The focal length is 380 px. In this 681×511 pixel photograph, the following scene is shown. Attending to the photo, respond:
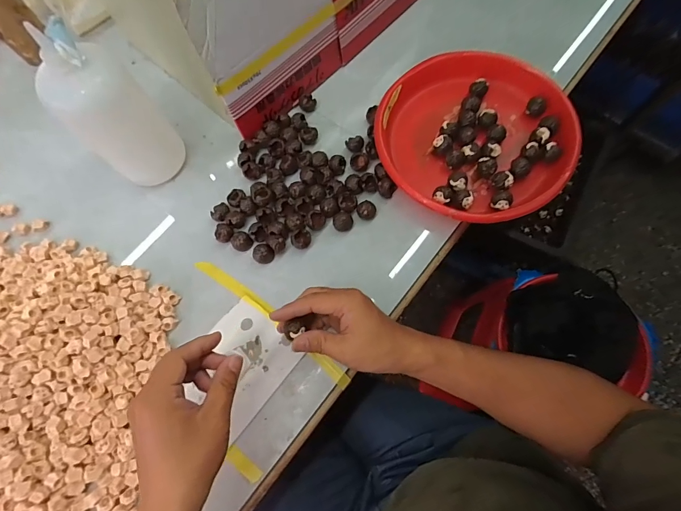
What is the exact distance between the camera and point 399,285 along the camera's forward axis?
467 mm

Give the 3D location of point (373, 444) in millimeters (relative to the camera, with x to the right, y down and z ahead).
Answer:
(47, 274, 548)

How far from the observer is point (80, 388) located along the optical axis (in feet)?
1.386

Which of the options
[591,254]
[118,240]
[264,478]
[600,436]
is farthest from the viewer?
[591,254]

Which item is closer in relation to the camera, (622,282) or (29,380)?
(29,380)

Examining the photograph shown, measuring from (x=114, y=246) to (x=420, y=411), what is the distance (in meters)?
0.512

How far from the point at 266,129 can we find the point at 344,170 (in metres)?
0.124

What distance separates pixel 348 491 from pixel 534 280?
0.473m

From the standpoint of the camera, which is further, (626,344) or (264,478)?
(626,344)

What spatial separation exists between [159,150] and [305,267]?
235 mm

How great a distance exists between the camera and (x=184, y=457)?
0.291m

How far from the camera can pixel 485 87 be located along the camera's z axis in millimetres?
513

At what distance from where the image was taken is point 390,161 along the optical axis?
499 mm

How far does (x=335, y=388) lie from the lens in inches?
16.98

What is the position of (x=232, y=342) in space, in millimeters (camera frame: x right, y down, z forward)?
(-129, 103, 450)

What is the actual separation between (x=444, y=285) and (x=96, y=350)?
3.334 ft

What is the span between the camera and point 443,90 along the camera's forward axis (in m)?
0.526

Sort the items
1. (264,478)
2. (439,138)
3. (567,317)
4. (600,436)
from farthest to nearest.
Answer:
(567,317) > (439,138) > (264,478) > (600,436)

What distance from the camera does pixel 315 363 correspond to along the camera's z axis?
437mm

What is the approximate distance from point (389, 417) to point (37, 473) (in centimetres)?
42.3

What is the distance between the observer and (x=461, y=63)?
0.514 m

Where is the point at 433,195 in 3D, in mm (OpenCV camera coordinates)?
(117, -76, 474)

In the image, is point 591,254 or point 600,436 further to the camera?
point 591,254
